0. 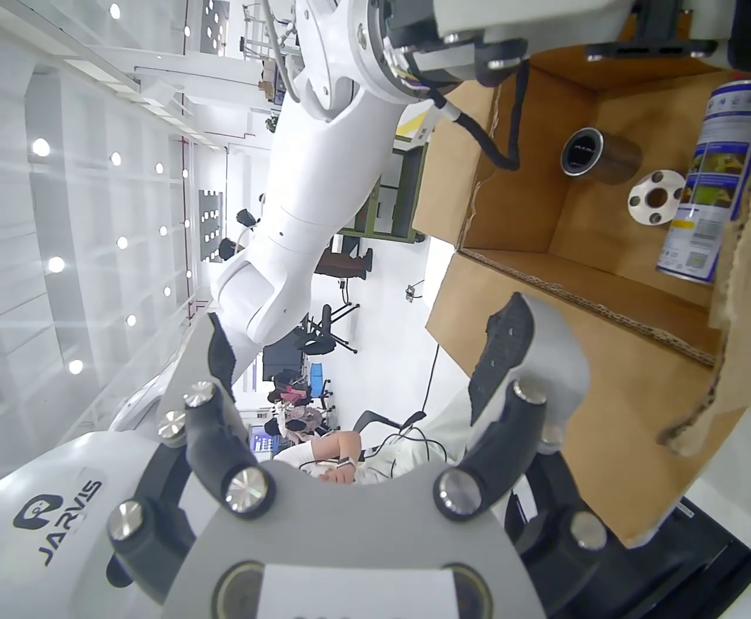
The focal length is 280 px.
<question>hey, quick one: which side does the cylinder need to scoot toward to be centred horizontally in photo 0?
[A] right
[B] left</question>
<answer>B</answer>
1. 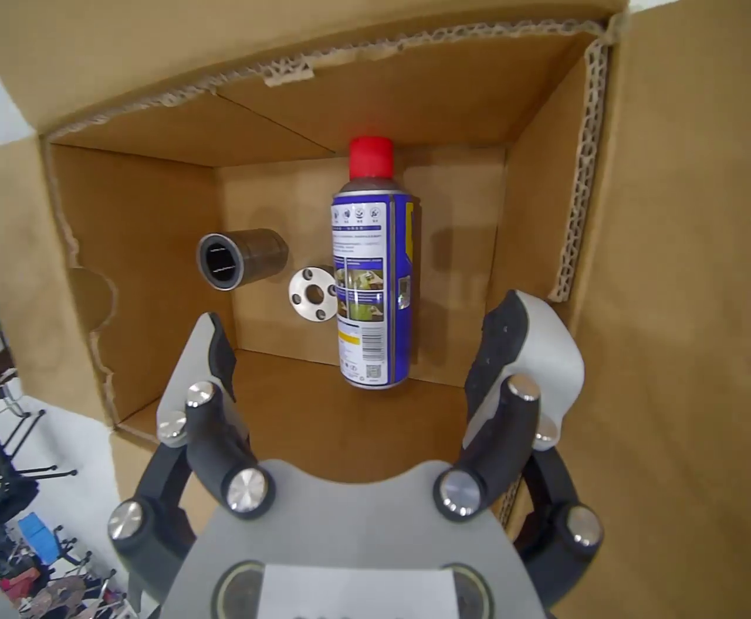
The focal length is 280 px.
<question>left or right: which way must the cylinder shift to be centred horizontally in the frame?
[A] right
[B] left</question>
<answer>A</answer>
